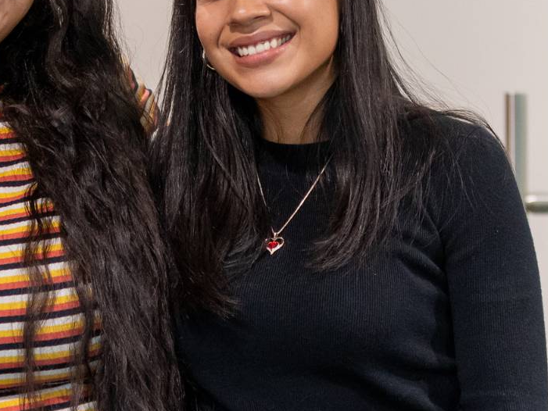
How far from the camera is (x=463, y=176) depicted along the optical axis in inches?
58.6

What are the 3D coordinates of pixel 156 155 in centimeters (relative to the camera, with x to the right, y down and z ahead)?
(-16, -7, 170)

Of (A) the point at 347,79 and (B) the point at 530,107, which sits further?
(B) the point at 530,107

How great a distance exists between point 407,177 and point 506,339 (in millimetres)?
216

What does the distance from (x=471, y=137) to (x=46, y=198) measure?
516 mm

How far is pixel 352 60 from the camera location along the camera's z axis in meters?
1.55

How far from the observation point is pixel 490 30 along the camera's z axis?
2144 mm

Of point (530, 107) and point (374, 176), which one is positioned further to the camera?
point (530, 107)

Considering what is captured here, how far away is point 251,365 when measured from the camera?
1.50 metres

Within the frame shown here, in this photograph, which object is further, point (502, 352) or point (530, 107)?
point (530, 107)

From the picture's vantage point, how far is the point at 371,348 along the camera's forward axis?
147 centimetres

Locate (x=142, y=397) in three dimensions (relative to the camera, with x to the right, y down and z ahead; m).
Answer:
(-0.16, 0.23, 1.50)

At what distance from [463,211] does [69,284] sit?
47cm

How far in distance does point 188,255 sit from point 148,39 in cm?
180

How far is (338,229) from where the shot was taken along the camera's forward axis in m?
1.49

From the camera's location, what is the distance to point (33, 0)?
164 centimetres

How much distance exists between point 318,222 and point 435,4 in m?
0.87

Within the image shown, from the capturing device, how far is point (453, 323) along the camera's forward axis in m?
1.51

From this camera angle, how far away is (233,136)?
162cm

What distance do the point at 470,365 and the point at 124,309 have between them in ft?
1.34

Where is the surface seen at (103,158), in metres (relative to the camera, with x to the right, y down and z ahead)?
(-0.22, -0.06, 1.61)
